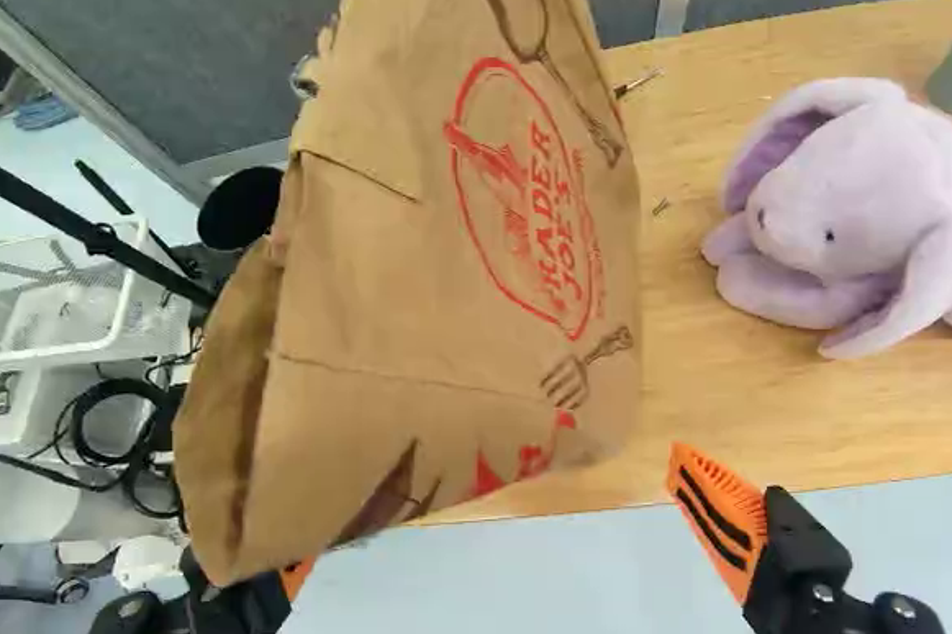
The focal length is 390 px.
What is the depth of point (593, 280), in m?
0.333
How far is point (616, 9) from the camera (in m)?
0.540
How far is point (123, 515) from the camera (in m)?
0.635
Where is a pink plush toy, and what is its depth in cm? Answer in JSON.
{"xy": [875, 225], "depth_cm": 24.2}
